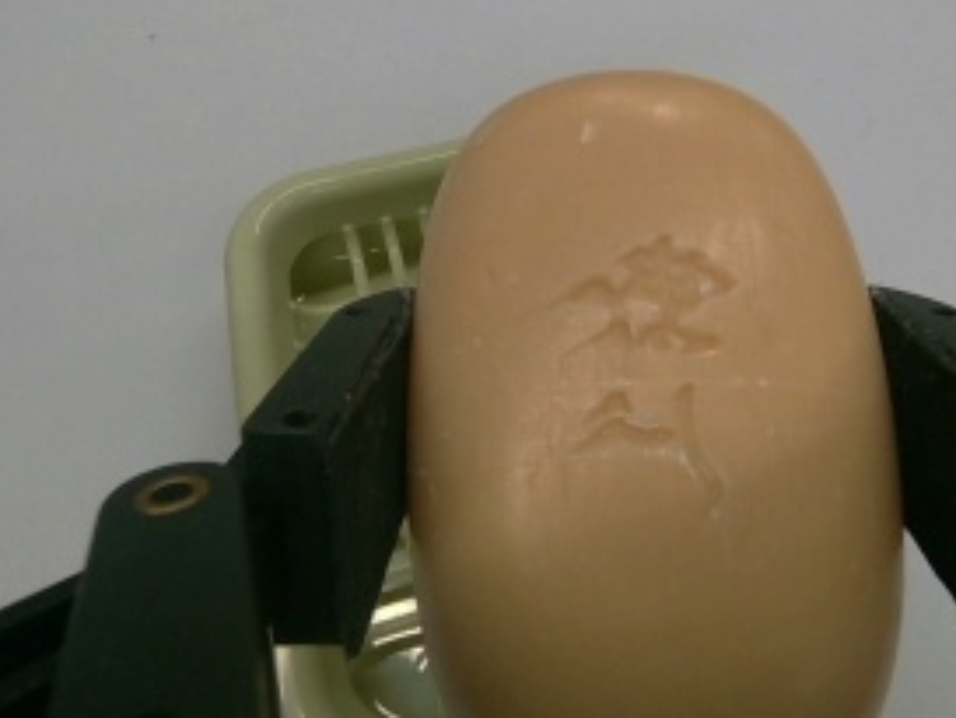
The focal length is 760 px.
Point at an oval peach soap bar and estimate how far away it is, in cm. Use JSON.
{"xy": [656, 488], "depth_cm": 7.2}
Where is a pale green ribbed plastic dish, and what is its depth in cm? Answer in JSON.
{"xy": [327, 236], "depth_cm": 17.1}
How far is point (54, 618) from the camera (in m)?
0.063
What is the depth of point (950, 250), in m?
0.198
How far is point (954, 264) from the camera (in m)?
0.196
